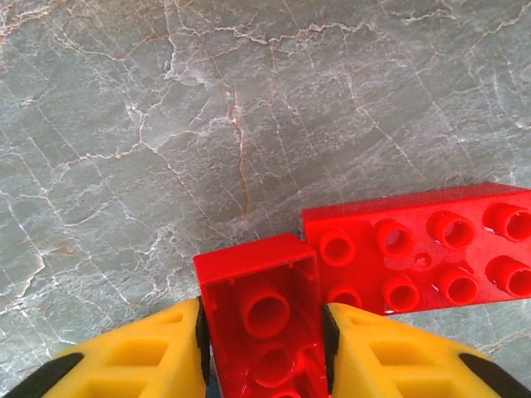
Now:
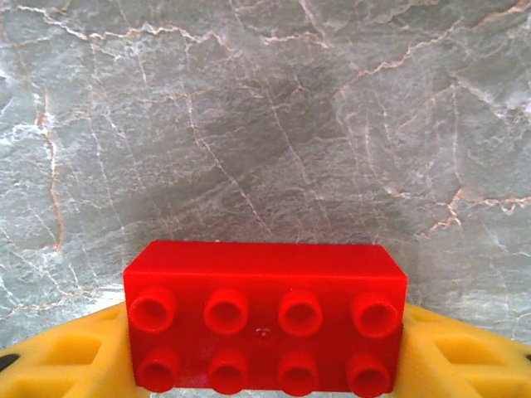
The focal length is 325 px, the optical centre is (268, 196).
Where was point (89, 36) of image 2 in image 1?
[268, 41]
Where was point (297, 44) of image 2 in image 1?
[431, 20]
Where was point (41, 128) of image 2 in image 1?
[231, 118]
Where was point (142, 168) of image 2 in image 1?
[314, 138]
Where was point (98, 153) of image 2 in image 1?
[277, 131]
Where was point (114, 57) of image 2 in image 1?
[288, 53]
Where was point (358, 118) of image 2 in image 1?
[486, 70]
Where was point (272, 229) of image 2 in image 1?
[424, 173]
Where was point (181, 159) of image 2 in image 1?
[345, 126]
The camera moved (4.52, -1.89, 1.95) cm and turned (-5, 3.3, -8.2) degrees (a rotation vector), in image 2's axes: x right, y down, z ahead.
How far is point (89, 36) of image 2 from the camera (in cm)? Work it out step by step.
In image 1: (268, 41)
Lens distortion: small
Without the rotation = (268, 41) rotated by (5, -3.3, 8.2) degrees = (274, 5)
Shift in x = 274 − 89 = 185 px
Pixels from centre = 274 − 268 = 6 px
Depth = (focal length × move right − pixels from centre × move ahead) ÷ shift = (325 × 4.52 − 6 × 1.95) ÷ 185 = (1469 − 11.7) ÷ 185 = 1457.3 ÷ 185 = 7.9 cm
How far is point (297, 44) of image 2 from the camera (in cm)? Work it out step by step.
In image 1: (431, 20)
Lens distortion: small
Without the rotation = (431, 20) rotated by (5, -3.3, 8.2) degrees = (441, 12)
Shift in x = 441 − 297 = 144 px
Pixels from centre = 441 − 268 = 173 px
Depth = (focal length × move right − pixels from centre × move ahead) ÷ shift = (325 × 4.52 − 173 × 1.95) ÷ 144 = (1469 − 337.35) ÷ 144 = 1131.65 ÷ 144 = 7.9 cm
